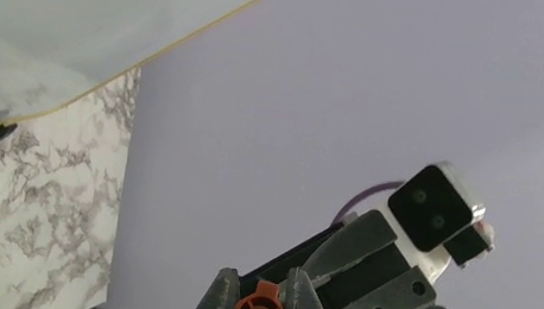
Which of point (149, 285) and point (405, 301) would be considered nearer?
point (405, 301)

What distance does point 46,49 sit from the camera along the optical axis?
266mm

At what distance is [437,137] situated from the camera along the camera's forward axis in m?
0.840

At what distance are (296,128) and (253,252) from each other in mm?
214

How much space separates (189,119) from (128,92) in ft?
0.369

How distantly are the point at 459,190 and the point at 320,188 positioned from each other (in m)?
0.552

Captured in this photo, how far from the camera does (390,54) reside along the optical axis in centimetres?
86.3

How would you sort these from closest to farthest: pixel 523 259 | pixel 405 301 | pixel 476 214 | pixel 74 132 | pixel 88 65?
1. pixel 405 301
2. pixel 476 214
3. pixel 88 65
4. pixel 74 132
5. pixel 523 259

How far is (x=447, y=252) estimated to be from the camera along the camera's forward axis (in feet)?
0.986

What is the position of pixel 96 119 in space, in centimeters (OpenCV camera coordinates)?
(-22.6, -4.4, 67.9)

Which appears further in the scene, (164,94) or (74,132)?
(164,94)

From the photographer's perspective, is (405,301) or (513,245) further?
(513,245)

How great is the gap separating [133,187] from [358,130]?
38.0cm

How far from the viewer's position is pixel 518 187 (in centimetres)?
81.5

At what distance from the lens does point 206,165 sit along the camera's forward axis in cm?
85.3

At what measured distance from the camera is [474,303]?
79.4 centimetres

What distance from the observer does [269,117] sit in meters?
0.860

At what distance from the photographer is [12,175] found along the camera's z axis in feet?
1.587

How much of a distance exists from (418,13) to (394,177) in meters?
0.274

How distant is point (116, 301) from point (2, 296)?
1.179 ft

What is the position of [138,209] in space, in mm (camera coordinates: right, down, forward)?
(-219, 92, 847)

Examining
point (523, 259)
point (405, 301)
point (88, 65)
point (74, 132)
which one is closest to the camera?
point (405, 301)

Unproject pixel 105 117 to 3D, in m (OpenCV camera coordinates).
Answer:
(-0.223, -0.048, 0.704)
